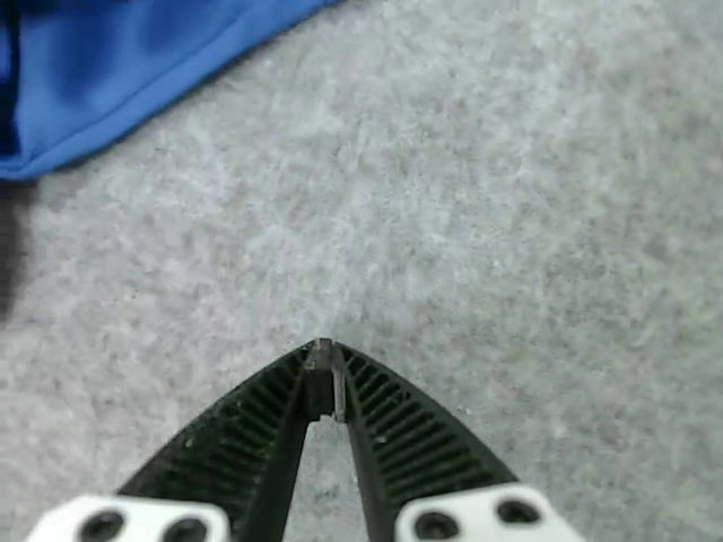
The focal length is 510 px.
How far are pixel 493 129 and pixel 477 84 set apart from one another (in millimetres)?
12

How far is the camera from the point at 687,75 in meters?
0.132

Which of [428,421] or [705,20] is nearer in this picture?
[428,421]

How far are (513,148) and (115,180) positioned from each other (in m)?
0.106

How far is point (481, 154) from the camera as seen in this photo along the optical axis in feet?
0.443

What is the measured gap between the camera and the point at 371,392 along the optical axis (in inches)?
4.38

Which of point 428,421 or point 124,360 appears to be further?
point 124,360

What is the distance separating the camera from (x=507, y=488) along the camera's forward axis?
3.12 inches

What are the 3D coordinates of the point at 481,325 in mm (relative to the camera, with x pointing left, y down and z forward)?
(-35, 16, 136)

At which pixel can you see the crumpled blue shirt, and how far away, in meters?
(125, 68), 0.132 meters

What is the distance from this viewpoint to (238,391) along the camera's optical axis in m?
0.107

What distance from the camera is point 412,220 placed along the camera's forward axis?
0.447 ft

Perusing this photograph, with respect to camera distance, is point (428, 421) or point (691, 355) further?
point (691, 355)

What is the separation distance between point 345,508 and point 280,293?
61mm

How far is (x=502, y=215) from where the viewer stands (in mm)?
135

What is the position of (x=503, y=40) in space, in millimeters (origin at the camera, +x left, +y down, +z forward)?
(-40, -58, 134)

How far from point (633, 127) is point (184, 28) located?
0.385 feet

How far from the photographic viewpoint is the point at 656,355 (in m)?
0.135
